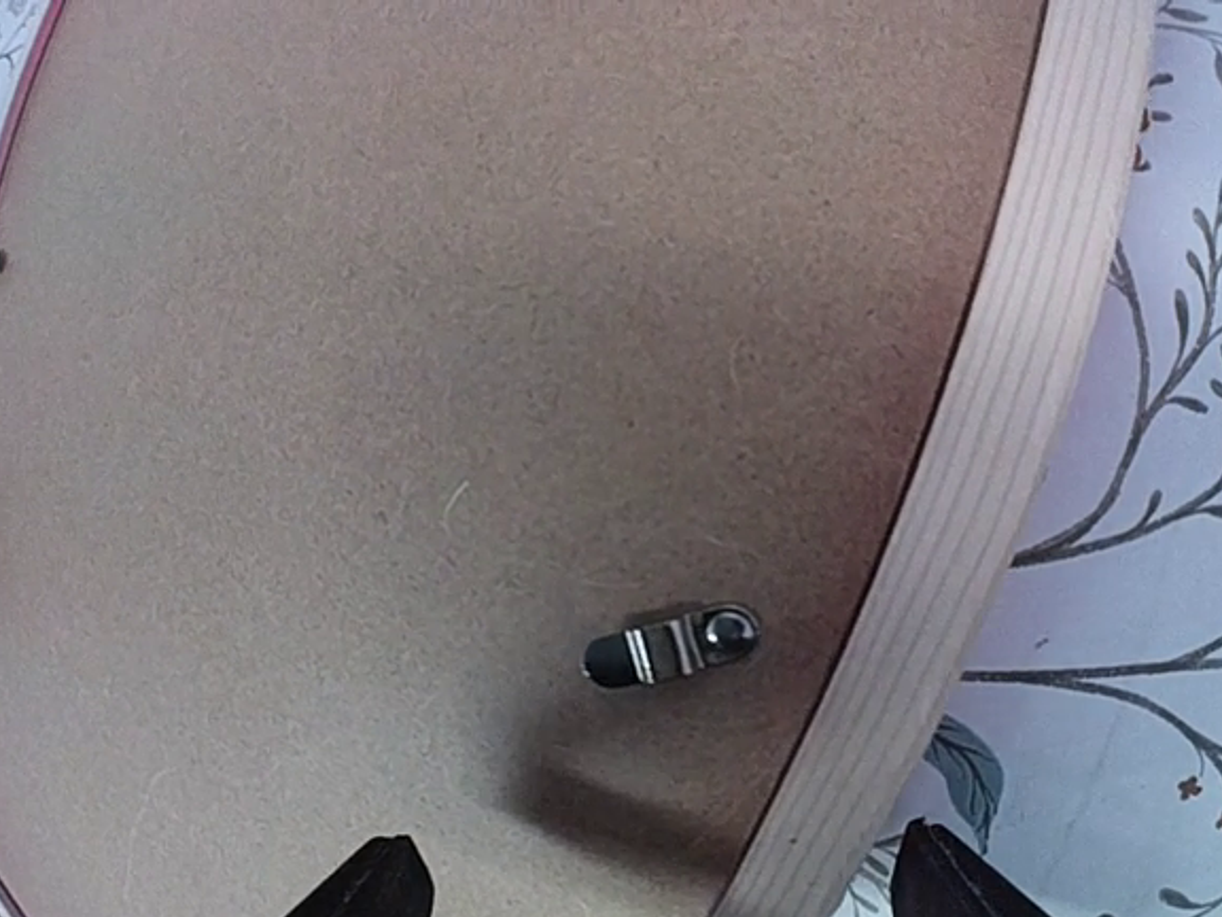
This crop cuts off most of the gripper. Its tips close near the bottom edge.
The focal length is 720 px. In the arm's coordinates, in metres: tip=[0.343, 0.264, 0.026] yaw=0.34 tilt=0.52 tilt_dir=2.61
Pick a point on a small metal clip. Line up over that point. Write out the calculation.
Small metal clip: pixel (688, 642)
Spot straight below the gripper: (687, 831)
Gap right in the image ≈ 0.001 m
Gap up in the image ≈ 0.032 m
Image right, in the arm's axes = (cos(yaw), sin(yaw)) = (cos(0.34), sin(0.34)) = (0.943, 0.333)
Image up, in the arm's axes = (-sin(yaw), cos(yaw)) = (-0.333, 0.943)
Move = gap right × image right + gap up × image up = 0.001 × (0.943, 0.333) + 0.032 × (-0.333, 0.943) = (-0.010, 0.031) m
Target = tip + move = (0.343, 0.264) + (-0.010, 0.031) = (0.333, 0.295) m
Length of the move = √((-0.010)² + 0.031²) = 0.033 m
Lined up before moving (within 0.02 m)? 0.033 ≥ 0.02, so no
